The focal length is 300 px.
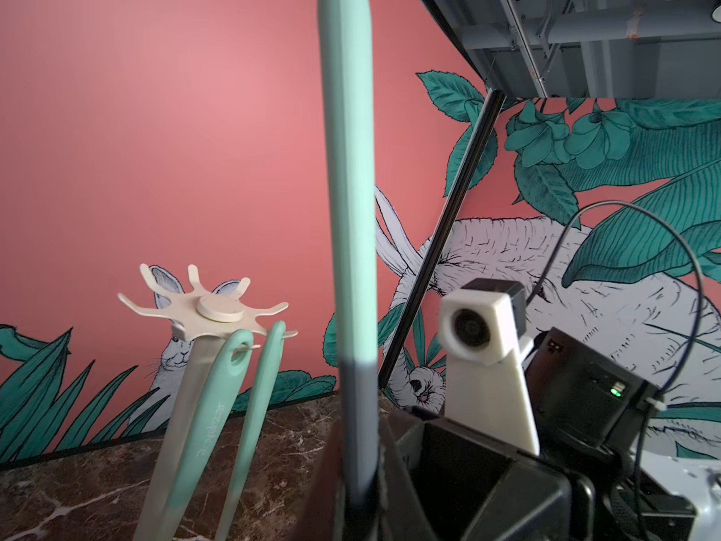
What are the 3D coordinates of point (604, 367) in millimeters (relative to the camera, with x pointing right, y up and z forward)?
(156, -58, 196)

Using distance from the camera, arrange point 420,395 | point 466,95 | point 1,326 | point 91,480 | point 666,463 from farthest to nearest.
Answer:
point 420,395 → point 466,95 → point 91,480 → point 1,326 → point 666,463

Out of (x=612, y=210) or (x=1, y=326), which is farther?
(x=612, y=210)

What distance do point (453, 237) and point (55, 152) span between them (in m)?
0.911

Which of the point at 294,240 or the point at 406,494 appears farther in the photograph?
the point at 294,240

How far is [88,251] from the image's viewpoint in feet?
1.396

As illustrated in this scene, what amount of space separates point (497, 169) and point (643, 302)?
18.57 inches

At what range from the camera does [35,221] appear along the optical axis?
14.91 inches

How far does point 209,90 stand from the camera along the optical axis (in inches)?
17.85

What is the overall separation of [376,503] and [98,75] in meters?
0.523

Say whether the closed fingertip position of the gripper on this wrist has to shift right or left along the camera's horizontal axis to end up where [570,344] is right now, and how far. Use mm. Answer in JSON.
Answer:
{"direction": "right", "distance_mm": 146}

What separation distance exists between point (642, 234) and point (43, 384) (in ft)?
3.705

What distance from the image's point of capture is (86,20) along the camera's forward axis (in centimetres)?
34.5

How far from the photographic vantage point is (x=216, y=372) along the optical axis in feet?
0.525

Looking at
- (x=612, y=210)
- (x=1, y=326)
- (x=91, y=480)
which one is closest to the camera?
(x=1, y=326)

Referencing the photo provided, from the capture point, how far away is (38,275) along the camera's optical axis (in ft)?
1.308

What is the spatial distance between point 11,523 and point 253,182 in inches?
20.76

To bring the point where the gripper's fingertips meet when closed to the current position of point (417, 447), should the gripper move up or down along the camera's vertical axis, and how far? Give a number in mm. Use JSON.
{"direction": "down", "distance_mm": 42}

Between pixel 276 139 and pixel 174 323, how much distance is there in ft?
1.519

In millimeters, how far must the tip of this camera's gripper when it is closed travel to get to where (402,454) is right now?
72

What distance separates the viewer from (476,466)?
0.508ft

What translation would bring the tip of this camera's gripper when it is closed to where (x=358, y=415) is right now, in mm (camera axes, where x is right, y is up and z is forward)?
(0, 17, -27)

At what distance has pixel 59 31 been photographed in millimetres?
335

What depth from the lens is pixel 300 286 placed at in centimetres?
71.2

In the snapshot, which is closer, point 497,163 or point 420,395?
point 497,163

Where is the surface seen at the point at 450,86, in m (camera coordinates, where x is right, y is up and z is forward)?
(0.245, 0.468, 0.811)

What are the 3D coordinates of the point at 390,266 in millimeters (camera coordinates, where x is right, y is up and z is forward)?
(88, 14, 909)
